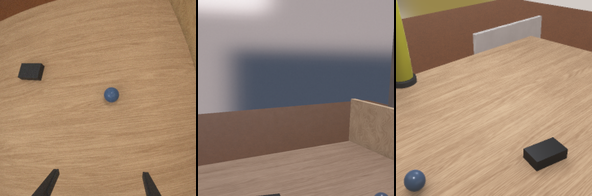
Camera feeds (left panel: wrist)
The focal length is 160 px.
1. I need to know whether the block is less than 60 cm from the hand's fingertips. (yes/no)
Yes
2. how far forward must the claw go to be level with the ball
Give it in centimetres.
The ball: 27.3 cm.
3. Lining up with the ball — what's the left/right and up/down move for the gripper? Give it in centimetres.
Correction is 0.7 cm to the right and 1.1 cm up.
